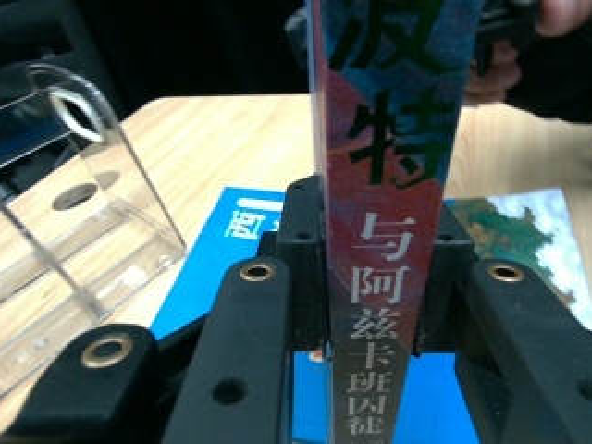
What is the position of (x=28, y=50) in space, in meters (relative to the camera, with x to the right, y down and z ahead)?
(-1.261, -0.812, 1.988)

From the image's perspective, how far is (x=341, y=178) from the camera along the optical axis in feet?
0.202

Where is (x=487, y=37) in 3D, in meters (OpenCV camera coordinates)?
(0.080, -0.076, 0.159)

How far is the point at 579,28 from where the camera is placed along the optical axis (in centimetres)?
20.7

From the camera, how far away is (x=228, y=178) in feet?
1.389

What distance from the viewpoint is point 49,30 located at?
1.850m

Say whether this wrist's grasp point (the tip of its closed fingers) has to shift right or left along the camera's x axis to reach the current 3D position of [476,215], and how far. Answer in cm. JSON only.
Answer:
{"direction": "right", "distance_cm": 9.8}

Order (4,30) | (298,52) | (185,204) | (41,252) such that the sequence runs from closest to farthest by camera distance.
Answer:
(298,52)
(41,252)
(185,204)
(4,30)

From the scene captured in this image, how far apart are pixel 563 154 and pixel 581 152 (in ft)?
0.052

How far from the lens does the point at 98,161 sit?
13.60 inches

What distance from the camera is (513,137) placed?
0.369m

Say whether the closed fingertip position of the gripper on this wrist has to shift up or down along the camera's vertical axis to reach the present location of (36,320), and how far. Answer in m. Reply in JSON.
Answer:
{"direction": "down", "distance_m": 0.069}

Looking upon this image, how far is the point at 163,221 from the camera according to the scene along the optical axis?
324 mm

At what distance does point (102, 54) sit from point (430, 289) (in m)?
1.510

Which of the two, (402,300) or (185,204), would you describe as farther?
(185,204)

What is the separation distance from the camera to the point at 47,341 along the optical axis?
30.2cm

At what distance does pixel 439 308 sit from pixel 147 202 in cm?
28.5

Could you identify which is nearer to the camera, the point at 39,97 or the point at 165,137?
the point at 39,97

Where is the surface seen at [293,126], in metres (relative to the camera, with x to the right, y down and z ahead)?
(-0.002, -0.115, 0.484)

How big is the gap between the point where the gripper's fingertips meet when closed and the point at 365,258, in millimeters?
40

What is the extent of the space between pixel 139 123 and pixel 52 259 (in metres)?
0.362

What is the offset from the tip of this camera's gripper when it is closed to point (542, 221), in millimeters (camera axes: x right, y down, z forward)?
(132, -7, 122)

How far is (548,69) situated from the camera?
235mm

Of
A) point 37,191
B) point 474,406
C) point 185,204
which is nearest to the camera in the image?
point 474,406

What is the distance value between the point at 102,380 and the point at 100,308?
29.1 centimetres

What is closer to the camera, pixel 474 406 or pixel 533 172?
pixel 474 406

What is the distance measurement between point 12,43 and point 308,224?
2358mm
